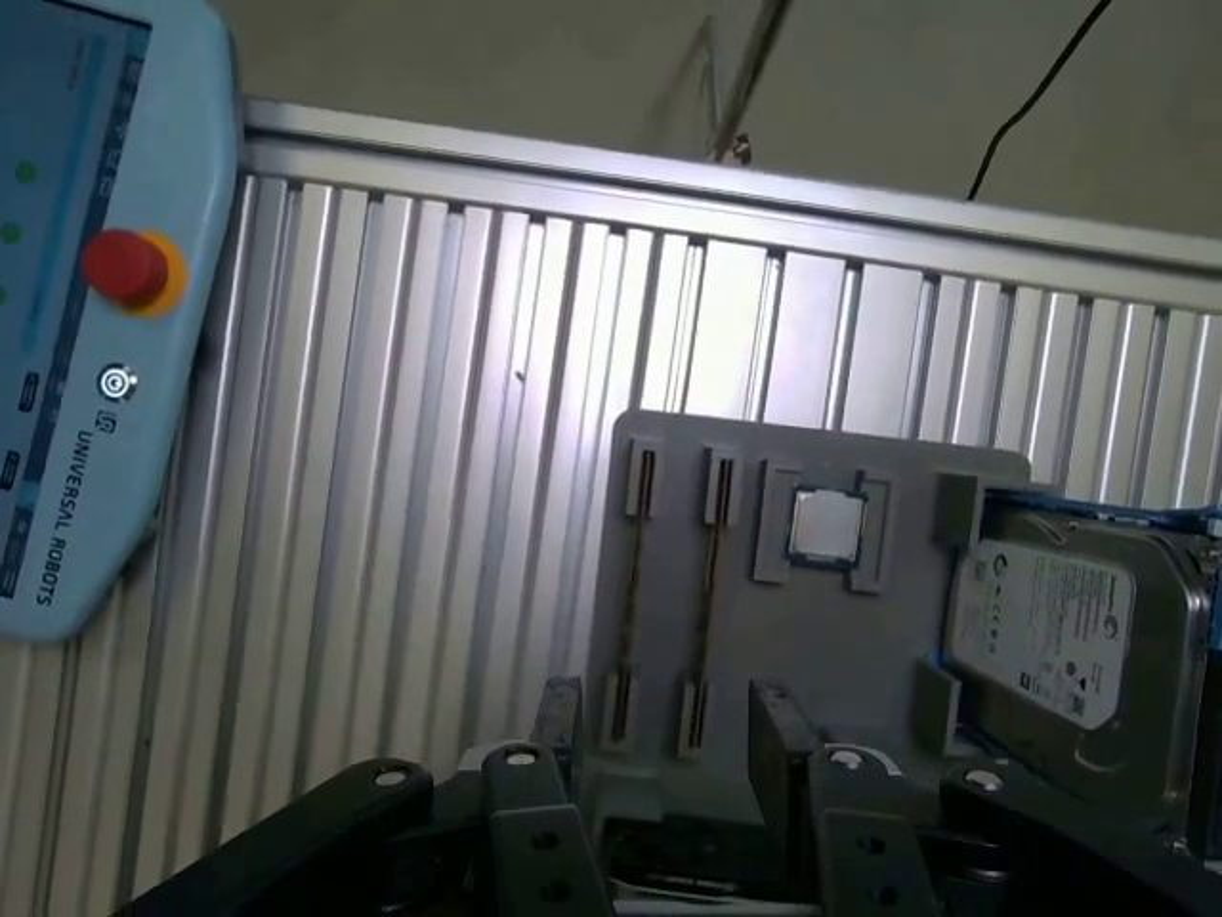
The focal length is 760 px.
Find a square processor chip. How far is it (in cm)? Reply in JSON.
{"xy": [825, 518], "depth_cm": 35.3}
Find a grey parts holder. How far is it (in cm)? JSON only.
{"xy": [764, 629], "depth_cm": 36.5}
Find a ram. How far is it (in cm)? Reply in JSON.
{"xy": [707, 593], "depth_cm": 36.2}
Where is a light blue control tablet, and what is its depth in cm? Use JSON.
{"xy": [86, 287], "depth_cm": 32.8}
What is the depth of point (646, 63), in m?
1.085
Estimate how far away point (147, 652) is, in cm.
37.0
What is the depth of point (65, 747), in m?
0.372
